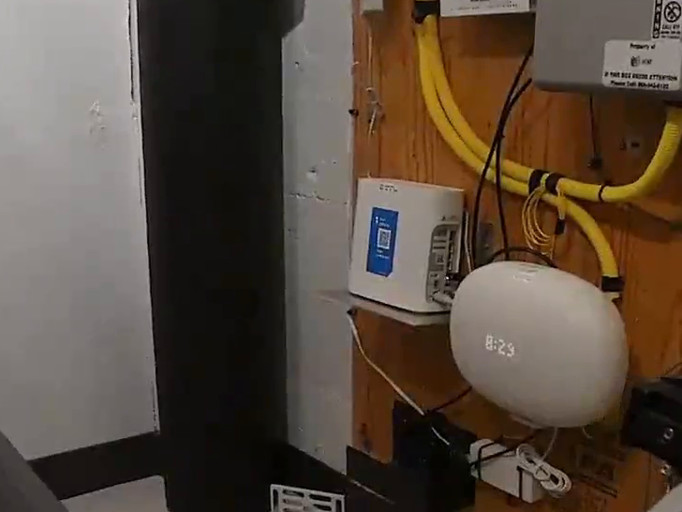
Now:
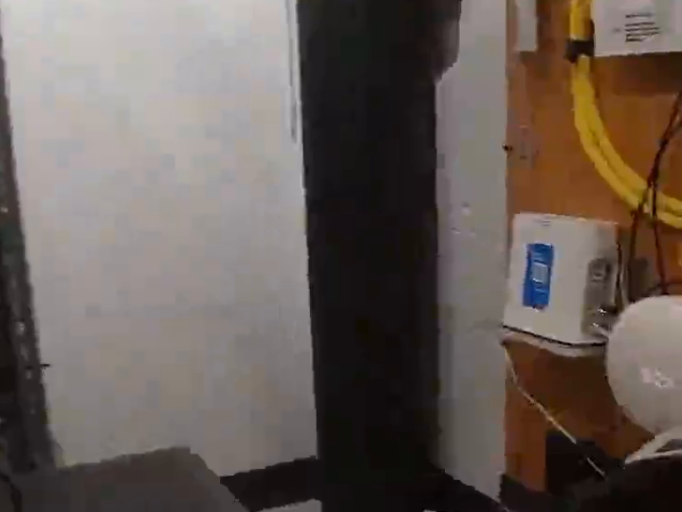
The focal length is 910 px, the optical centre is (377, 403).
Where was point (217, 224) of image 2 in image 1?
[51, 185]
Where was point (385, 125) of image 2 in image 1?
[228, 84]
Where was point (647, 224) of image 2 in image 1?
[491, 189]
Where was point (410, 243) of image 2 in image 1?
[255, 208]
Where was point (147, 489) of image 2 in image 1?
out of view
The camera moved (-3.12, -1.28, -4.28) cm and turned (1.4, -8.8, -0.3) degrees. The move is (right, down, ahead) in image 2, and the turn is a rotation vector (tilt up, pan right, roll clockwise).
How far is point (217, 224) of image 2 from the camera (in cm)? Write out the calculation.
In image 1: (51, 185)
Lens distortion: too large to triangulate
Estimated depth: about 194.2 cm
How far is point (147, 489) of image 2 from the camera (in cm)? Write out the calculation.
In image 1: out of view, so can't triangulate
Estimated depth: about 63.7 cm
